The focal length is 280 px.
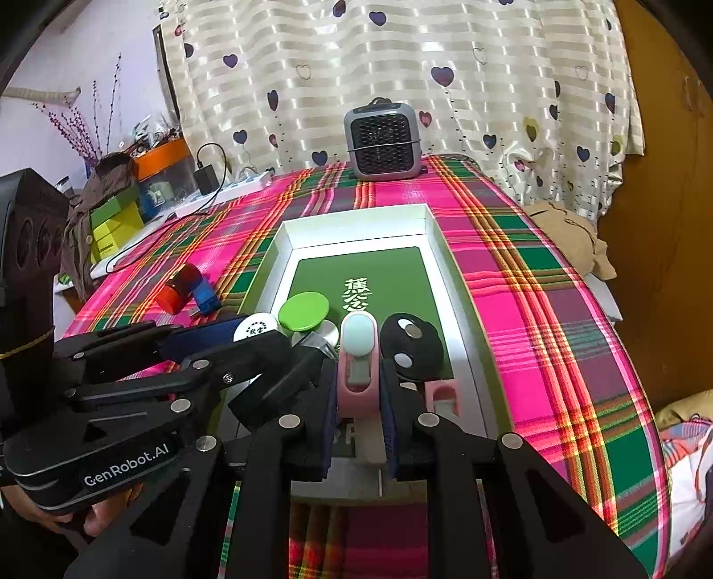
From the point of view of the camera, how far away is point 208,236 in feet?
1.282

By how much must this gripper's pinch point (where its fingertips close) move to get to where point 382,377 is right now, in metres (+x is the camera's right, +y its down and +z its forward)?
(0.010, -0.005, -0.023)

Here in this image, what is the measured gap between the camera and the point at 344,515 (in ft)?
0.329

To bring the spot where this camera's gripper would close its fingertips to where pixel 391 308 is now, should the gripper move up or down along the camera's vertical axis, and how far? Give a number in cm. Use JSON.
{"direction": "up", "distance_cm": 3.0}

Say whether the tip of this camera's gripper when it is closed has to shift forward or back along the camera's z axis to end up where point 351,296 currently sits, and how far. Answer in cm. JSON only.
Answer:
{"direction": "forward", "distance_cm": 8.7}

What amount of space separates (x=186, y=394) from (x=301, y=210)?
1.144 ft

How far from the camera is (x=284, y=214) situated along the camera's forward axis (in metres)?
0.388

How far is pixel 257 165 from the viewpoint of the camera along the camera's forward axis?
0.733 m

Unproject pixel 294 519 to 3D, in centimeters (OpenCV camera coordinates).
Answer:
(-3.0, 10.9, 10.0)

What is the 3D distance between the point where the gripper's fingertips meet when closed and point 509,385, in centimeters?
8.9

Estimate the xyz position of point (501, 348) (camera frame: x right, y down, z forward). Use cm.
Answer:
(9.3, 3.1, 15.5)

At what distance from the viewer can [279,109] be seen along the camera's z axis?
597mm

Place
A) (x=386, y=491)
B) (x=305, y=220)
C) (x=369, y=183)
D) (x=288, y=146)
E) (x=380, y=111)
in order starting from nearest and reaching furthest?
1. (x=386, y=491)
2. (x=305, y=220)
3. (x=380, y=111)
4. (x=369, y=183)
5. (x=288, y=146)

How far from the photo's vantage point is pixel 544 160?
575 mm

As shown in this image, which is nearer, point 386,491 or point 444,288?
point 386,491

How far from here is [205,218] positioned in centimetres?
48.5

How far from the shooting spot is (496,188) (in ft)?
1.162

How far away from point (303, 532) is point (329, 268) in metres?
0.209

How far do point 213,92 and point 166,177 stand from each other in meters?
0.312

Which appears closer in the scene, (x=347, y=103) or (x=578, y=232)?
(x=578, y=232)

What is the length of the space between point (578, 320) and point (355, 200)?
1.056ft

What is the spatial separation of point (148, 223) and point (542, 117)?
3.874ft

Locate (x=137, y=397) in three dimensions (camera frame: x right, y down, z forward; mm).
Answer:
(-76, 34, 68)

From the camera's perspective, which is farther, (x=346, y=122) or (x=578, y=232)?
(x=578, y=232)

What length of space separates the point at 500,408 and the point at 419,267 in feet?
0.494

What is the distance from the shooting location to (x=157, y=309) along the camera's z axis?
0.868 feet

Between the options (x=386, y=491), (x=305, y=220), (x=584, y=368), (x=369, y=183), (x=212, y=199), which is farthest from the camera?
(x=212, y=199)
